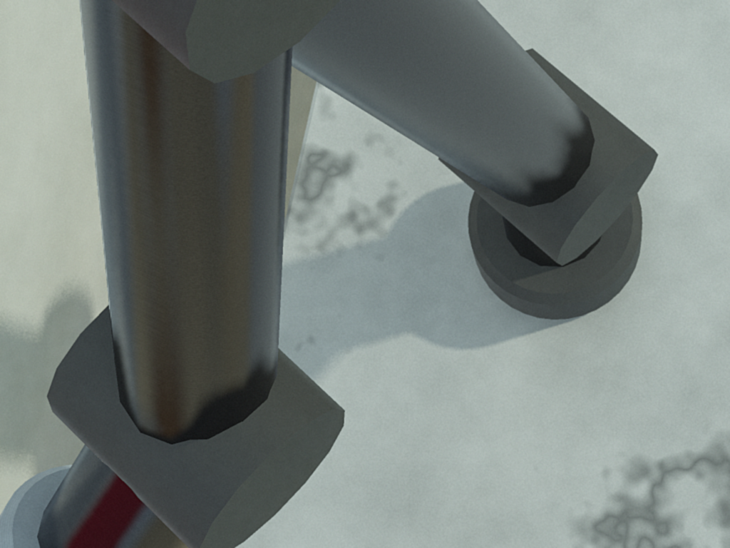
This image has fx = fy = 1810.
**Question:** The spot at pixel 279,117: less than 8.7 inches from camera? Yes or no?
**Answer:** No.

**Question:** What is the distance between the camera and the spot at pixel 461,402? Roughly is fine. Don't use digits.
**Answer:** Thirty-one inches.

**Question:** Tell me the distance between the camera and the spot at pixel 370,390. Roughly is fine. Don't use digits.
**Answer:** Thirty-one inches.

**Question:** Tell me whether the spot at pixel 124,122 is closer to the camera than the spot at pixel 577,244. Yes or no?
**Answer:** Yes.

**Question:** Give me the depth of the spot at pixel 346,514. Roughly is fine. Don't use digits.
**Answer:** Thirty-one inches.

**Question:** Tell me how far it is between the spot at pixel 588,83 and the spot at pixel 370,390. Roughly is fine. Don't use digits.
**Answer:** Seven inches.

**Question:** What's the 3D distance the spot at pixel 279,117 to the spot at pixel 346,514? Roughly is fine. Don't use digits.
**Answer:** Seventeen inches.

